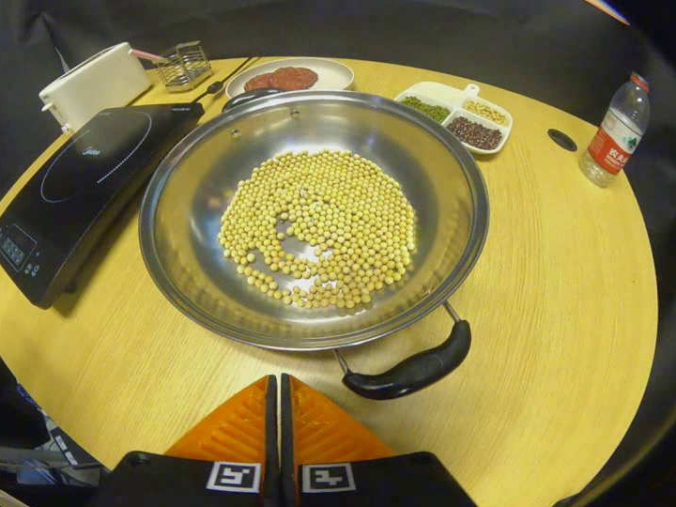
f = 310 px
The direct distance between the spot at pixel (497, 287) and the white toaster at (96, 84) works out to 726 mm.
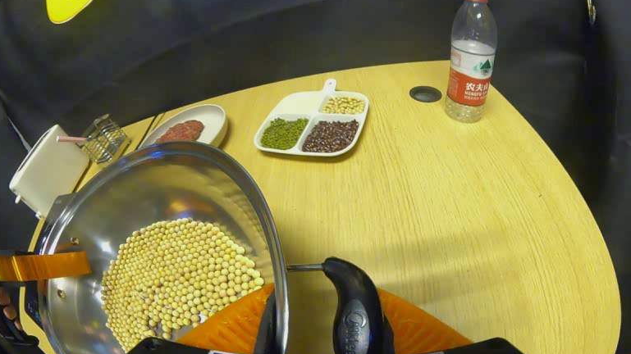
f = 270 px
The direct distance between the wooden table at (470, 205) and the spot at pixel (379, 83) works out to 319 mm.
